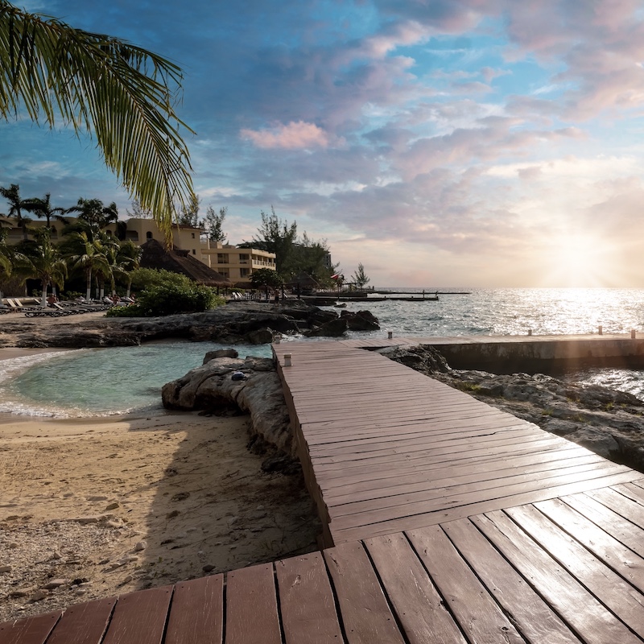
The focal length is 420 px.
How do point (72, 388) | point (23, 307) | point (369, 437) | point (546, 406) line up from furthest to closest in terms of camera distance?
point (23, 307) > point (72, 388) > point (546, 406) > point (369, 437)

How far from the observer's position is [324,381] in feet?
21.5

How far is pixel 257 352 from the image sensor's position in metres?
19.0

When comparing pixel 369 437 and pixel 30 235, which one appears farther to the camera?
pixel 30 235

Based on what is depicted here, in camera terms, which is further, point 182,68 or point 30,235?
point 30,235

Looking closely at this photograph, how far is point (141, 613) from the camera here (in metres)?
1.82

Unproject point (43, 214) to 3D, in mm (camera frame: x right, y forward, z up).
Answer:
(-33013, 49531, 12719)

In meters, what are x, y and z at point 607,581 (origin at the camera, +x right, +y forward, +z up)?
(1.37, 2.00, -1.24)

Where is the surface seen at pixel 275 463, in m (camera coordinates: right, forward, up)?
(-0.55, 4.98, -1.68)

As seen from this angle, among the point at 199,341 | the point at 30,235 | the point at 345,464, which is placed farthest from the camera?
the point at 30,235

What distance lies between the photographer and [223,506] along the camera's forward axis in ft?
13.3

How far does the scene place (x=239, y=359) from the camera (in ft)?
33.0

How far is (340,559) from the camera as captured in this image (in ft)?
7.12

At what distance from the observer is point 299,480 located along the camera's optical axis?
4.48 meters

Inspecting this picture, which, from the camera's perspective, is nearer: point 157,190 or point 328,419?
point 157,190

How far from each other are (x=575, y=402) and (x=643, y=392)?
5617 mm

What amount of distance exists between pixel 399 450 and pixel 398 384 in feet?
8.88

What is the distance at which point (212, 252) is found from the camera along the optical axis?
58406 millimetres

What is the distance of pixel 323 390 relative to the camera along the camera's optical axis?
594 centimetres

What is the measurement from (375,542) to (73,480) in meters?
4.13

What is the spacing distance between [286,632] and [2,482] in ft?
15.6

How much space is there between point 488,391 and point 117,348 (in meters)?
16.2

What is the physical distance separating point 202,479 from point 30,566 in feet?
6.27
